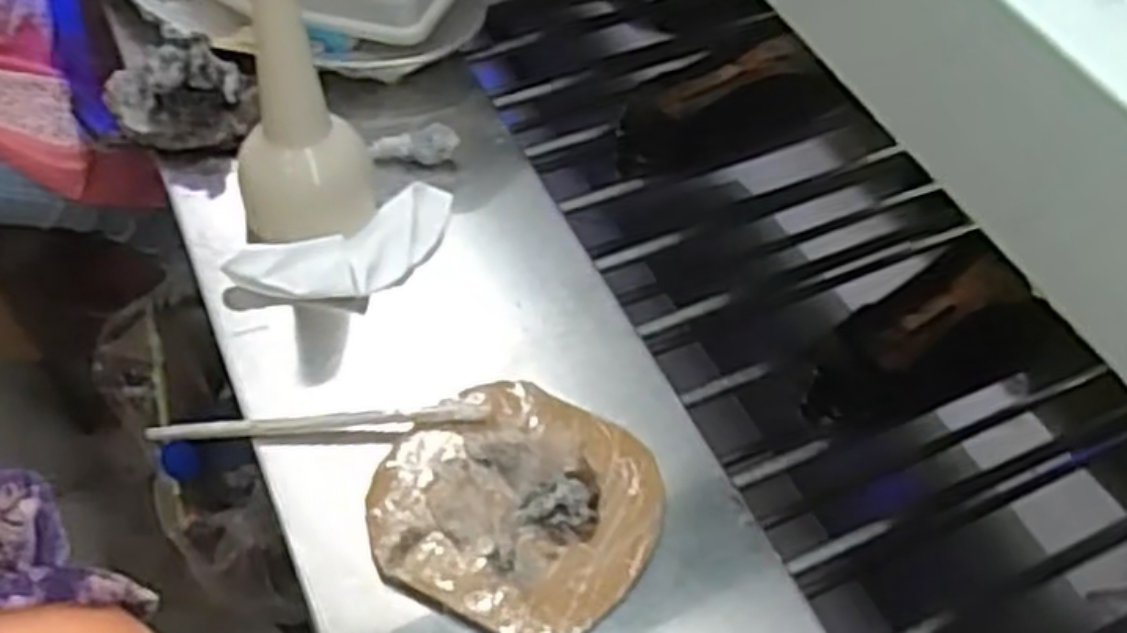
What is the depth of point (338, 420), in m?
0.619
